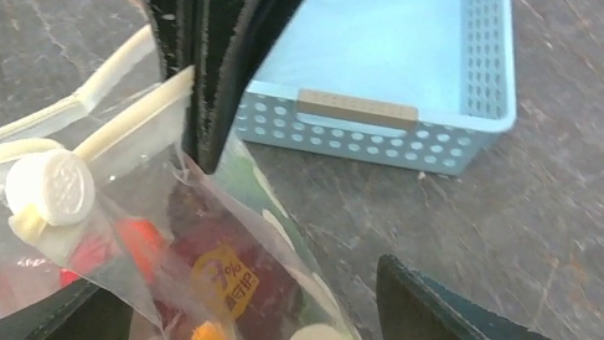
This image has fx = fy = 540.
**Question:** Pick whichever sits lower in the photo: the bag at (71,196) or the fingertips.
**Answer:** The fingertips.

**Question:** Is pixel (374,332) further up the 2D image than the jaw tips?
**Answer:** No.

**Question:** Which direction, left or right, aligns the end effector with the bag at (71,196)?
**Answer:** Left.

